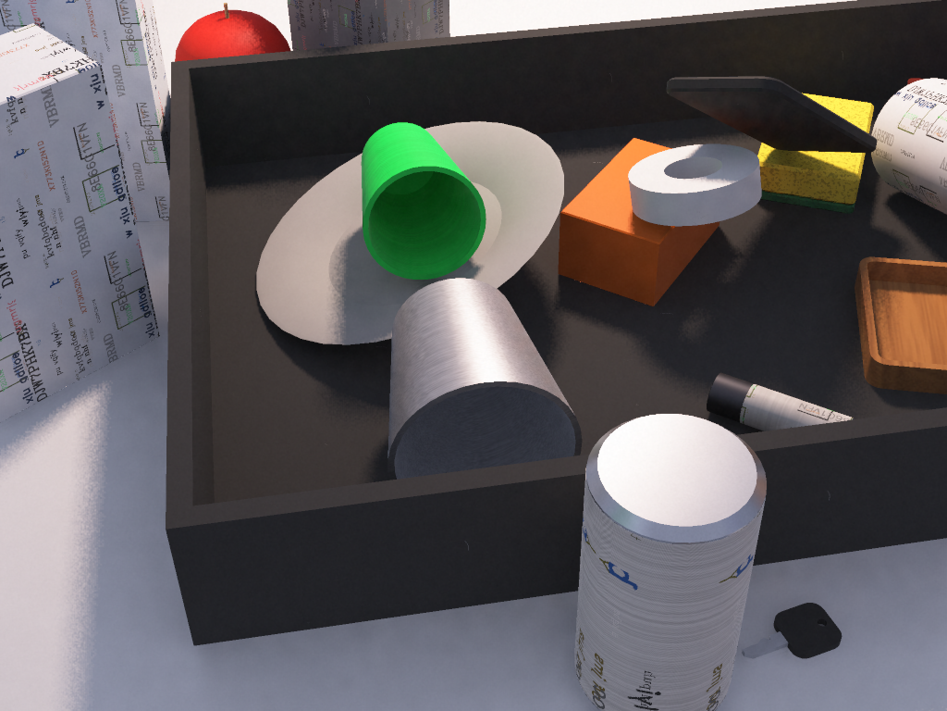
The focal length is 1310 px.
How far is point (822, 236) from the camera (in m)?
0.80
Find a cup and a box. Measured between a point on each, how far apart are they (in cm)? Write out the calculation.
Cup: at (417, 205), depth ≈ 77.6 cm
Box: at (623, 238), depth ≈ 72.7 cm
Gap across the image ≈ 11.9 cm
Depth gap = 77.6 - 72.7 = 4.9 cm
Distance = sqrt(gap across the image^2 + depth gap^2) = sqrt(11.9^2 + 4.9^2) = 12.9 cm
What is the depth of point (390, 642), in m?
0.57
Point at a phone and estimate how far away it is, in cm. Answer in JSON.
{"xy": [771, 113], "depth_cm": 72.5}
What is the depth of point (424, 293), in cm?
63.7
